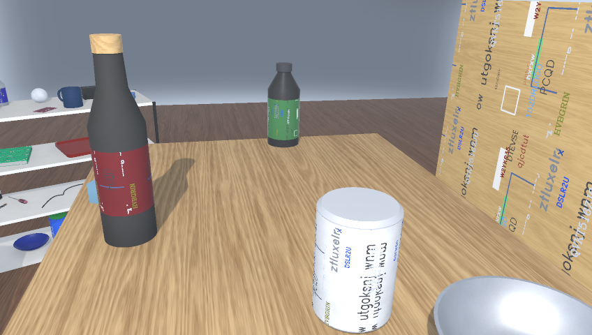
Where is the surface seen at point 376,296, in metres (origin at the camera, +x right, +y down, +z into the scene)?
(0.067, 0.108, 0.365)

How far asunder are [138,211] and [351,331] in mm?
269

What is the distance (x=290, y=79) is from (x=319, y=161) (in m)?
0.164

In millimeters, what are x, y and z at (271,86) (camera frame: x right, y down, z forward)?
(-46, -150, 814)

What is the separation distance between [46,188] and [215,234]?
80.40 inches

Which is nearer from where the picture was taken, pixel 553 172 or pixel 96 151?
pixel 96 151

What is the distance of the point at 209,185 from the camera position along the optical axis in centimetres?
66.7

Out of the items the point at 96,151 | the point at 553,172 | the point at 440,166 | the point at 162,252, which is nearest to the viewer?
the point at 96,151

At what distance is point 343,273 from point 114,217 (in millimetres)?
274

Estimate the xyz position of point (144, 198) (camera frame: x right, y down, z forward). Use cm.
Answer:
(-17.1, 3.5, 49.4)

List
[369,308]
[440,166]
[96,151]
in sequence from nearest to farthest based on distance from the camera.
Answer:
[369,308] < [96,151] < [440,166]

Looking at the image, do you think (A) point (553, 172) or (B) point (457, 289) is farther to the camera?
(A) point (553, 172)

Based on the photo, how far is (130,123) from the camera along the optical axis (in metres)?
0.458

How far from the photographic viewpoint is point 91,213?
572 millimetres

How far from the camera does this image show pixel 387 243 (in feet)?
1.146

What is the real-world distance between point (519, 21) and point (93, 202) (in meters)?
0.735

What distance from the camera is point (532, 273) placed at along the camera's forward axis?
0.472 m

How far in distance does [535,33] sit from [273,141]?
0.482 meters

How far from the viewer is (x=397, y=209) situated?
1.185 feet

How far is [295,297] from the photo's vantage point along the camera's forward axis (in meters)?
0.424

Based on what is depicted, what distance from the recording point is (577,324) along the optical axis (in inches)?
14.15

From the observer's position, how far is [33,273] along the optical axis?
193.9 centimetres
